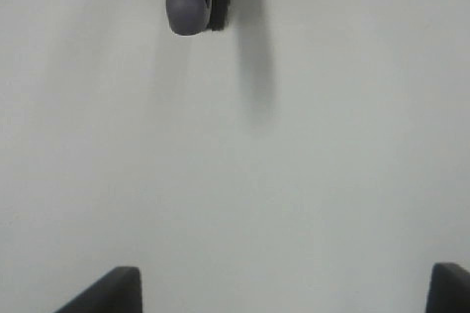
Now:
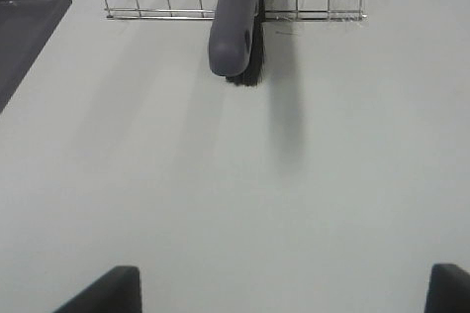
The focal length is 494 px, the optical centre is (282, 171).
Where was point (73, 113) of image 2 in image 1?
[35, 71]
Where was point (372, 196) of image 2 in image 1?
[345, 142]
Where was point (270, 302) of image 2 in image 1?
[250, 254]
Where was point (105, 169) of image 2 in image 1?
[75, 130]
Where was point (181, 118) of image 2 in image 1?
[148, 70]
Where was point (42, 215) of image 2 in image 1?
[17, 182]
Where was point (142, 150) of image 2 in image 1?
[112, 107]
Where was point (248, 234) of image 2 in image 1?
[225, 188]
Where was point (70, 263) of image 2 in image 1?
[52, 229]
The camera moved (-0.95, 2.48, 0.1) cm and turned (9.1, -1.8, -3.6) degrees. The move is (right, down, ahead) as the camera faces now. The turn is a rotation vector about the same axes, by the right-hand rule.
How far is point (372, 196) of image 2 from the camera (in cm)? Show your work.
Match in image 1: (345, 142)
Lens distortion: small
Without the rotation = (345, 142) rotated by (-9.1, 1.8, 3.6) degrees = (360, 225)
Disparity in y = 225 - 196 = 29 px
Pixels from centre = 225 - 171 = 54 px
Depth = (focal length * move down - pixels from centre * move ahead) / disparity = (494 * 2.48 - 54 * 0.1) / 29 = (1225.12 - 5.4) / 29 = 1219.72 / 29 = 42.1 cm
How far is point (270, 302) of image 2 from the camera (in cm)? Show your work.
Match in image 1: (250, 254)
Lens distortion: small
Without the rotation = (250, 254) rotated by (-9.1, 1.8, 3.6) degrees = (257, 336)
Disparity in y = 336 - 302 = 34 px
Pixels from centre = 336 - 171 = 165 px
Depth = (focal length * move down - pixels from centre * move ahead) / disparity = (494 * 2.48 - 165 * 0.1) / 34 = (1225.12 - 16.5) / 34 = 1208.62 / 34 = 35.5 cm
